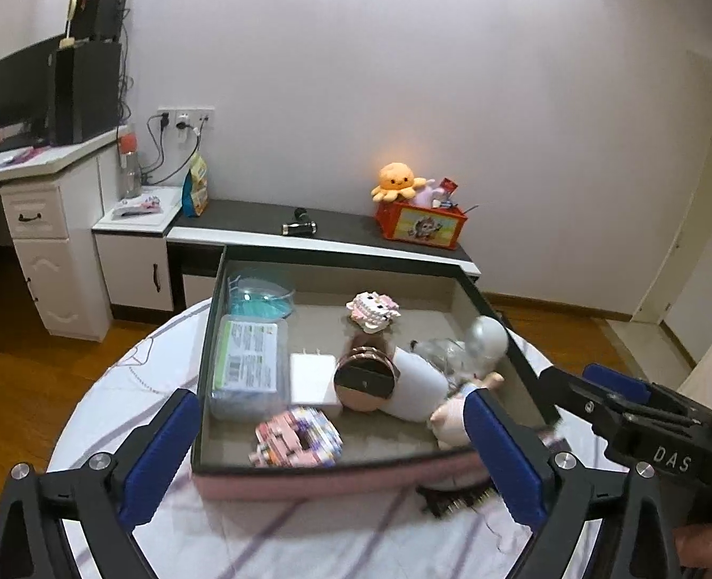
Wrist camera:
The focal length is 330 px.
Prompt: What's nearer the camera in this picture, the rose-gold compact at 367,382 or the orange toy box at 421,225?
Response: the rose-gold compact

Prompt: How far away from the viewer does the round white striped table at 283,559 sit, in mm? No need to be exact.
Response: 150 millimeters

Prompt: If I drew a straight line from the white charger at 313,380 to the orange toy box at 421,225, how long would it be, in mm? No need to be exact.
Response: 1113 millimeters

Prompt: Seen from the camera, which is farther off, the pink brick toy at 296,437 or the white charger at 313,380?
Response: the white charger

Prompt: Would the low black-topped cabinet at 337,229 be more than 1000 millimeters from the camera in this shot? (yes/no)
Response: yes

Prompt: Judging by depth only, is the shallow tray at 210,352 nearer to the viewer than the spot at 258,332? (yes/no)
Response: yes

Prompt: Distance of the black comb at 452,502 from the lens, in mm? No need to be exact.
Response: 200 millimeters

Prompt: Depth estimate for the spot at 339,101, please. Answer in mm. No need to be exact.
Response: 1139 millimeters

